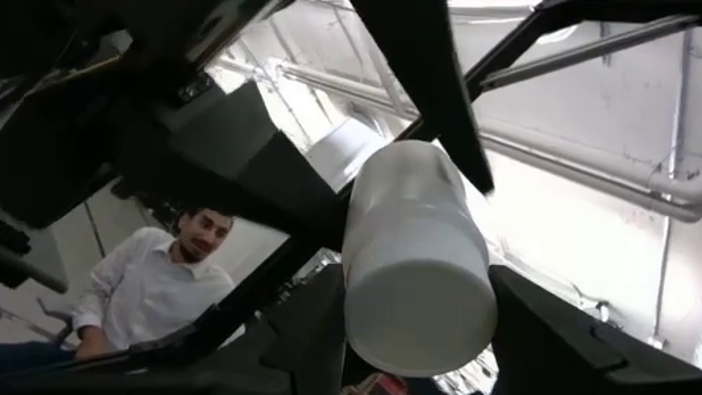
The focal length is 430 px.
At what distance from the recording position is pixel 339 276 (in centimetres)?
9.9

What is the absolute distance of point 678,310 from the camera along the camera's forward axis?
2.691 m

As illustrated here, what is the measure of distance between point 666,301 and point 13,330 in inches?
156.51

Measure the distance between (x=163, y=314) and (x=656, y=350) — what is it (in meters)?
1.509

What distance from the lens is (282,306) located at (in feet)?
0.265

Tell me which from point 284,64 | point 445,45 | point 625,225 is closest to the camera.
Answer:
point 445,45

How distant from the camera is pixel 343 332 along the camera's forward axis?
0.331 ft

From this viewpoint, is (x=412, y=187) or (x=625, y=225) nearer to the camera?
(x=412, y=187)

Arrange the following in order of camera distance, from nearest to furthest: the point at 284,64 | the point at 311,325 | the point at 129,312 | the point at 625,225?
the point at 311,325
the point at 129,312
the point at 625,225
the point at 284,64

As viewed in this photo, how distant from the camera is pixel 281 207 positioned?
0.142m

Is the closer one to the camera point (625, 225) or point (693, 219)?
point (693, 219)

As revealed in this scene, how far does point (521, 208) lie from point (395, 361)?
3.530 m

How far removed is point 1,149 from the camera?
126 millimetres

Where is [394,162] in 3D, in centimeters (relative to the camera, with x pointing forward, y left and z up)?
(13.9, -1.4, 1.1)

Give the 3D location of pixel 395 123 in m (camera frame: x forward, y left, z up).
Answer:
(3.591, -0.376, 0.613)

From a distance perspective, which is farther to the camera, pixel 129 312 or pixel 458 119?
pixel 129 312

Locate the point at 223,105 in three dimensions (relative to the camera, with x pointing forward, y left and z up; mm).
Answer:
(153, 44, 32)

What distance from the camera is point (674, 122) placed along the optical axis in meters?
1.925

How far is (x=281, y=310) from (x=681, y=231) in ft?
9.562

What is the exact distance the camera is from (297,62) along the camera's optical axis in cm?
423.0

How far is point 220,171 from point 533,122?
280.5 cm

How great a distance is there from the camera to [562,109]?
240.3 cm

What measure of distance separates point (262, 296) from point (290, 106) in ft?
13.306
